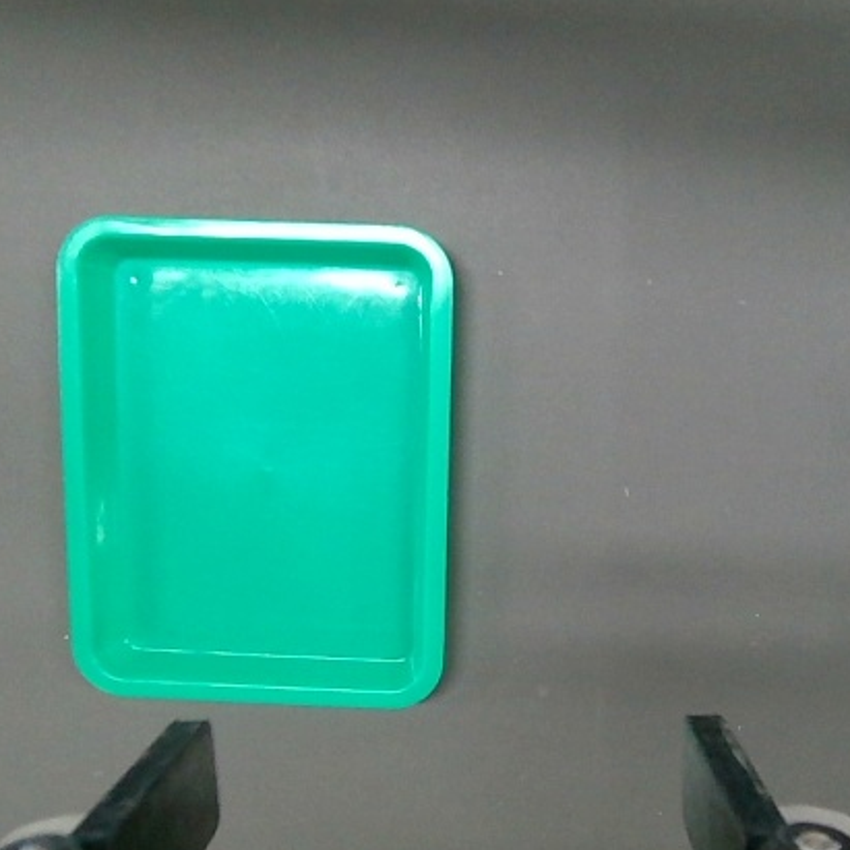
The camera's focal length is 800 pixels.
(1) How far is the green tray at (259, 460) from the tool's pointing line, up or down, in the wrist camera image (inches)? Leave out the unit. Use signs: + is up.
Solution: 1.3
(2) The green tray: how far in front of the fingers, along the direction the hand points (inches)? Leave out the unit.
Solution: 16.1
(3) Is the gripper to the left of the green tray in the image? Write 1 for yes and 0 for no.
Solution: 0
